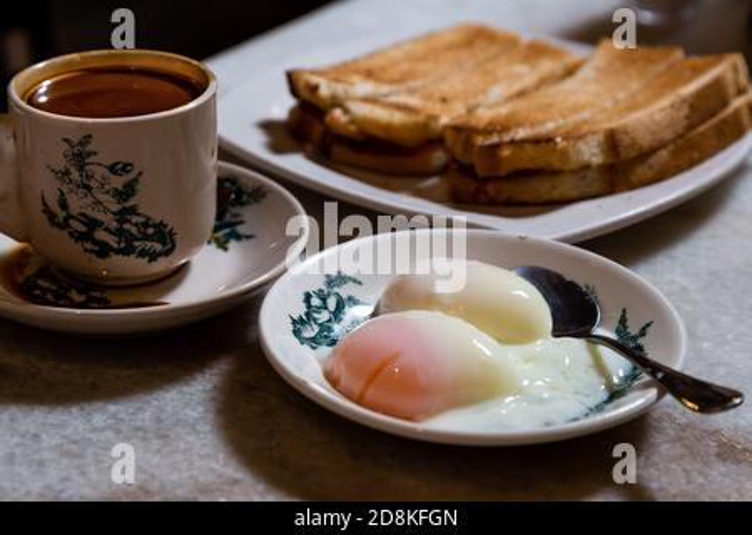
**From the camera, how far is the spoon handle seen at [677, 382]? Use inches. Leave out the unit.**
20.1

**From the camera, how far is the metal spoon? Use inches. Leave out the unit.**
22.0

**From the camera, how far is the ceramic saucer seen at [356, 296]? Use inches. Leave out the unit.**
23.0

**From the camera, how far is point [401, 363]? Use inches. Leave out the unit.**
20.4

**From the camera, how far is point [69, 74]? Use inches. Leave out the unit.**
23.5

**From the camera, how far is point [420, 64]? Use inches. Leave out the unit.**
32.0

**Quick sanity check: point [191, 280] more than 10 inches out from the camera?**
Yes.

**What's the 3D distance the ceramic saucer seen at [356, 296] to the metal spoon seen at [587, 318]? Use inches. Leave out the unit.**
3.4

